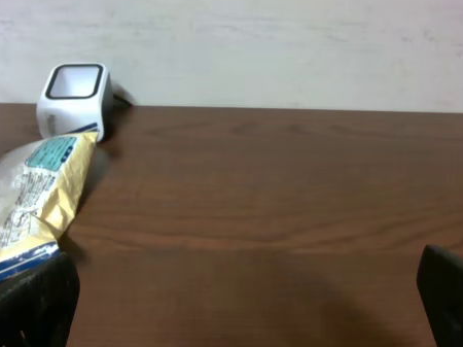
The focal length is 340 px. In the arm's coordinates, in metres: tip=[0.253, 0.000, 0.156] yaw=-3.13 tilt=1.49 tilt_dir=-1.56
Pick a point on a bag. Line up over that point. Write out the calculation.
Bag: at (13, 208)
Spot straight below the gripper: below the image
Error right in the image: about -0.209 m
Error up in the image: about 0.178 m
Image right, in the arm's axes = (cos(yaw), sin(yaw)) = (cos(-3.13), sin(-3.13)) = (-1.000, -0.012)
Image up, in the arm's axes = (-sin(yaw), cos(yaw)) = (0.012, -1.000)
Move = error right * image right + error up * image up = -0.209 * (-1.000, -0.012) + 0.178 * (0.012, -1.000) = (0.211, -0.175) m
Goal = tip + move = (0.253, 0.000) + (0.211, -0.175) = (0.464, -0.175) m
Distance to move = sqrt(0.211^2 + (-0.175)^2) = 0.274 m
Already lined up (within 0.02 m)? 0.274 >= 0.02, so no
